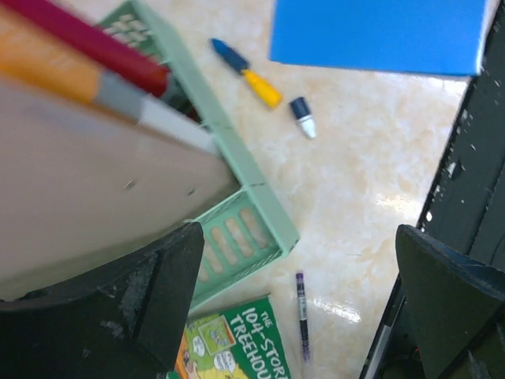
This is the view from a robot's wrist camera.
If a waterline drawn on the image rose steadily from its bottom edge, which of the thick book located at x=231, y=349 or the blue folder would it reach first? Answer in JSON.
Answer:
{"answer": "the thick book"}
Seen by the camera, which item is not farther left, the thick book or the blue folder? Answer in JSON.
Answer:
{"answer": "the blue folder"}
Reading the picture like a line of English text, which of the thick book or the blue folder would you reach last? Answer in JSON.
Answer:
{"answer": "the blue folder"}
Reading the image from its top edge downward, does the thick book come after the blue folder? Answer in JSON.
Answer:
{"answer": "yes"}
